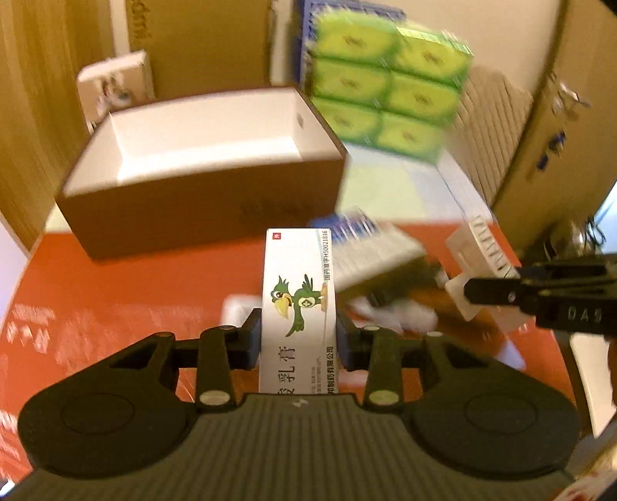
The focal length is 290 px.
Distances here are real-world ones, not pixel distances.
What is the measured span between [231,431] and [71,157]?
2.001 feet

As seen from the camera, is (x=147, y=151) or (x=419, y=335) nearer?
(x=419, y=335)

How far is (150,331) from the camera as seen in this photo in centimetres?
27.2

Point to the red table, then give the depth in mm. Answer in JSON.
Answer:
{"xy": [115, 293], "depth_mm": 293}

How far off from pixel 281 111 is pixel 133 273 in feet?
1.190

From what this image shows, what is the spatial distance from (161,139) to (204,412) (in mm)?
513

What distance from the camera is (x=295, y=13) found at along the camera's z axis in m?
0.439

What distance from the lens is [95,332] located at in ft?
0.841

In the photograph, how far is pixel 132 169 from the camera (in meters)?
0.437

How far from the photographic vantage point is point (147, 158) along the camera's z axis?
18.09 inches

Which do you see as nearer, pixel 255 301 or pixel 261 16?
pixel 255 301

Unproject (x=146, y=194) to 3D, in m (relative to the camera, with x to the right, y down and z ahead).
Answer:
(-0.167, -0.058, 0.262)

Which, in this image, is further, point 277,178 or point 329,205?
point 329,205

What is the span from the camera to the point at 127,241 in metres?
0.304

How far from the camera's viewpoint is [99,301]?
0.282m

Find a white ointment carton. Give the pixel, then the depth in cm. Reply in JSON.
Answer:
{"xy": [299, 305], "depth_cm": 14.0}

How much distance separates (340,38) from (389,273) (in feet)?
1.241

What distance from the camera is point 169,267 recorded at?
327 millimetres

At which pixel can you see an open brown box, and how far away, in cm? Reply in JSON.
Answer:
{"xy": [208, 170], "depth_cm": 26.4}

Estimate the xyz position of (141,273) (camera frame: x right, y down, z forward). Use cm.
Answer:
(-20.7, 3.0, 31.7)
